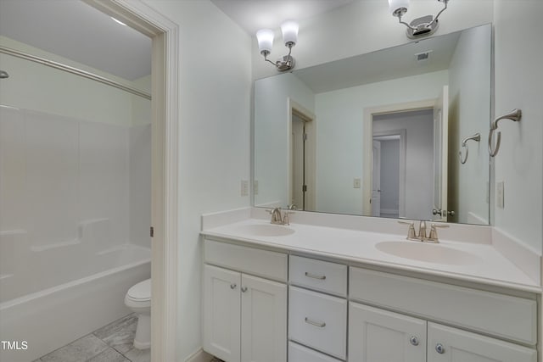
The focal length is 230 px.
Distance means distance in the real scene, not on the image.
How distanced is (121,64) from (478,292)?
10.4 feet

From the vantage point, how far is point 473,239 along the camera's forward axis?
121cm

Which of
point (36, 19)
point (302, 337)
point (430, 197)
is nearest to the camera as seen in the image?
point (302, 337)

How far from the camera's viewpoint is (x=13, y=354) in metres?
1.43

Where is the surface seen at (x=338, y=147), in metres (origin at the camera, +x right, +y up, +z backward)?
(0.50, 0.25, -1.70)

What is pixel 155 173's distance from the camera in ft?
4.25

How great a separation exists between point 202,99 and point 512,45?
1.55 m

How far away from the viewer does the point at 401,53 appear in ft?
4.73

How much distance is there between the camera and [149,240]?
2.64 m

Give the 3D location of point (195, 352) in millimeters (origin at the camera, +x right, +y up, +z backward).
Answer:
(-475, -1072, -1432)

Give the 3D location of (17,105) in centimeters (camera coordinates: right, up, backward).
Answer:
(-218, 65, -196)

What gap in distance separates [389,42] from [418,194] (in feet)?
3.21

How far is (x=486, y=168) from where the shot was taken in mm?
1188

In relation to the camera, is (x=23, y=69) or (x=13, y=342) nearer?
(x=13, y=342)

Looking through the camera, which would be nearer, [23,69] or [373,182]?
[373,182]

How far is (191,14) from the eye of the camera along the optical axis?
1416 millimetres

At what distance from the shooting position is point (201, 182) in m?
1.48

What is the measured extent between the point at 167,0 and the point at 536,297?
2058mm

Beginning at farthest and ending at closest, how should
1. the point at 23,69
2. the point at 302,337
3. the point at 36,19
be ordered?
1. the point at 23,69
2. the point at 36,19
3. the point at 302,337

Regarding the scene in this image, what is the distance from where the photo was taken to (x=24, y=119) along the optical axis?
1995 mm

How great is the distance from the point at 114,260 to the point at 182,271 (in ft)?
5.86

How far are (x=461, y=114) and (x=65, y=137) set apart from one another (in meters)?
3.25

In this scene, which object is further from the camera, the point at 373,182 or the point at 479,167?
the point at 373,182
